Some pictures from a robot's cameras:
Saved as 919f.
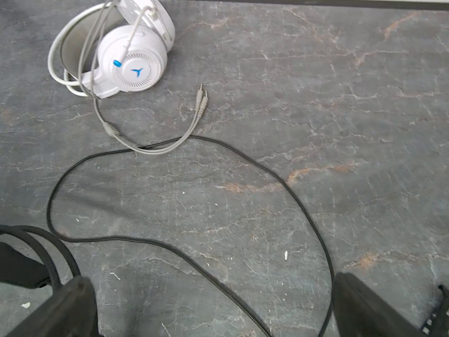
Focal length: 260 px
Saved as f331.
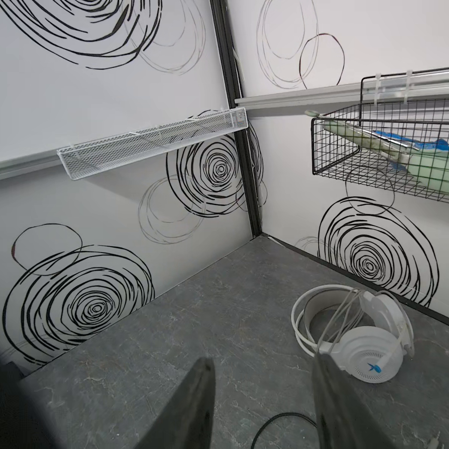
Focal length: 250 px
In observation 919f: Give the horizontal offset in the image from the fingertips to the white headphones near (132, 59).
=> 10.7 cm to the left.
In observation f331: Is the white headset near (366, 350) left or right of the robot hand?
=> Right.
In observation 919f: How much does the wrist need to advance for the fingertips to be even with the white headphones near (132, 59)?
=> The white headphones near (132, 59) is 30.5 cm ahead.
